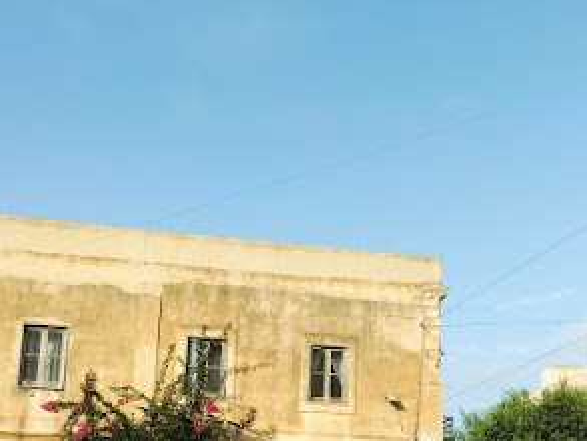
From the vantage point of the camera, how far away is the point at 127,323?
21458 millimetres

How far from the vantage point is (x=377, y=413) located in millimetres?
21699

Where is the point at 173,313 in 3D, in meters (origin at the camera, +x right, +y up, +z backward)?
(-2.56, -2.00, -21.69)

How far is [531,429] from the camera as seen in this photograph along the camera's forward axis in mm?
19657

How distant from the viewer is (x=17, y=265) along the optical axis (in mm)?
21459

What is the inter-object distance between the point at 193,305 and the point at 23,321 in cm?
348

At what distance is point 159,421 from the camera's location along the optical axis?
796 inches

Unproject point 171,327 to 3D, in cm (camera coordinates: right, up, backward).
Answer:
(-259, -229, -2159)

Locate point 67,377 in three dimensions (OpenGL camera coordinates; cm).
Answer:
(-463, -324, -2089)

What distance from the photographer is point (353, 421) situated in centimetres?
2155

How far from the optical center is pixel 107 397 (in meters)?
20.9

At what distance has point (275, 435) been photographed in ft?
69.6

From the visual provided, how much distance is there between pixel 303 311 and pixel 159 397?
363 cm

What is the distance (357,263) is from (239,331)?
3181 millimetres

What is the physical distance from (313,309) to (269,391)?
6.76ft

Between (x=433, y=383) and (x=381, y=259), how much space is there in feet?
10.1

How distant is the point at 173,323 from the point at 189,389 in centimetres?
154

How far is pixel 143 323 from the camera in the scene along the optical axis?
21512mm
